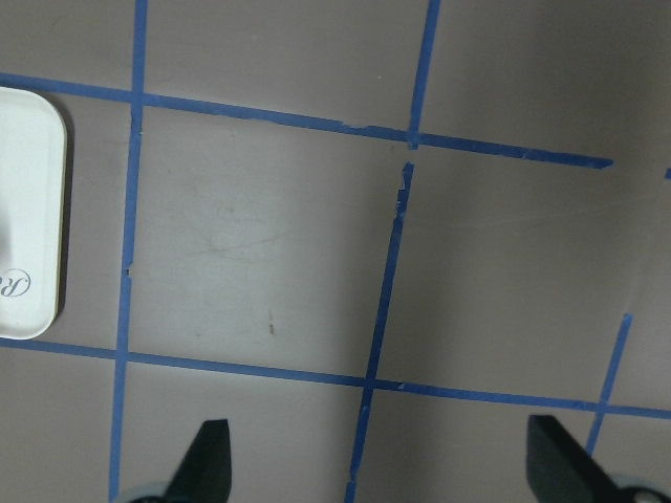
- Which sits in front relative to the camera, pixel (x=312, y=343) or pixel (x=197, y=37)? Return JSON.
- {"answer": "pixel (x=197, y=37)"}
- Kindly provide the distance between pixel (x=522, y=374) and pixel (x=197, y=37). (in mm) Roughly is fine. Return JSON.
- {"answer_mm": 435}
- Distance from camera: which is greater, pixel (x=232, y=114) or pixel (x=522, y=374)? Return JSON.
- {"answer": "pixel (x=522, y=374)"}
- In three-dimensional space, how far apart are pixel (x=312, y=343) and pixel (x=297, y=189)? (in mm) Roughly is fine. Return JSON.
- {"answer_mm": 150}
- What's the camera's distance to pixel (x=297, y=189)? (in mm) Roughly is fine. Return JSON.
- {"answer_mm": 438}
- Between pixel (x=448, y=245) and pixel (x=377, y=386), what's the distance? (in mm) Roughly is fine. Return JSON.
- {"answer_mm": 156}
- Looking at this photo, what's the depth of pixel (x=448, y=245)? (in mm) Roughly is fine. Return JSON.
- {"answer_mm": 454}
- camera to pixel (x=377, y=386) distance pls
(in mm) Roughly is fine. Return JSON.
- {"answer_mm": 484}
